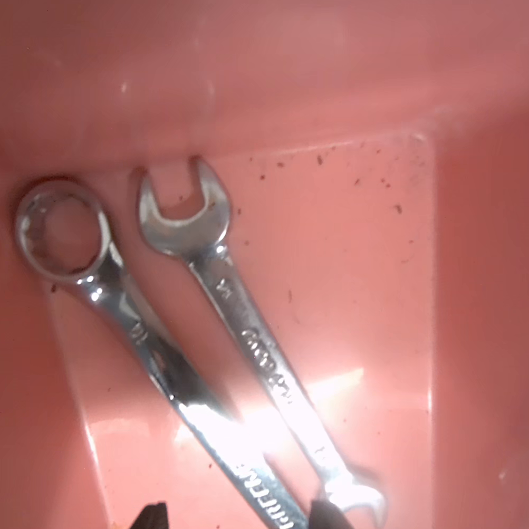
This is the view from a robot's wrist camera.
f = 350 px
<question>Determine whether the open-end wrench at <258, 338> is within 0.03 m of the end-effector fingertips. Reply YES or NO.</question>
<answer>NO</answer>
